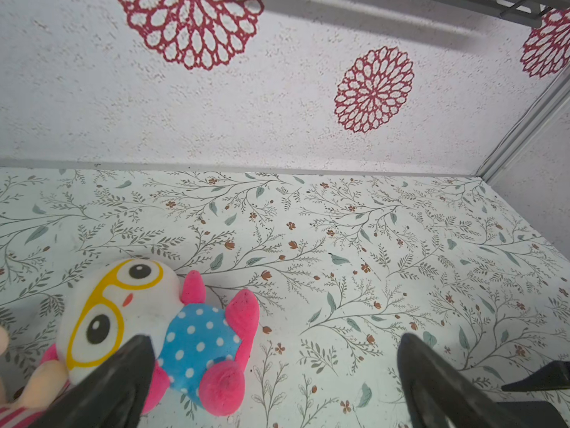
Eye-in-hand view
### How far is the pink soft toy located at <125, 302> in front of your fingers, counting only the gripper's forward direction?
About 11.6 centimetres.

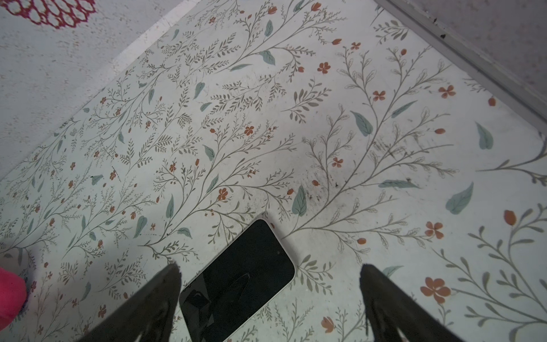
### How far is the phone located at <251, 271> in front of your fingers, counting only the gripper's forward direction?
About 8.2 centimetres.

